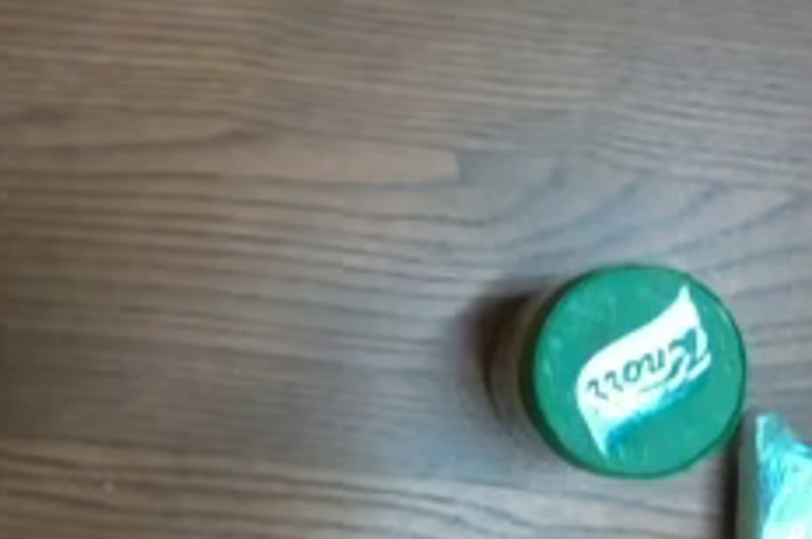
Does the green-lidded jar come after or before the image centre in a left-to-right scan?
After
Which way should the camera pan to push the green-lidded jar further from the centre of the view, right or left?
Left
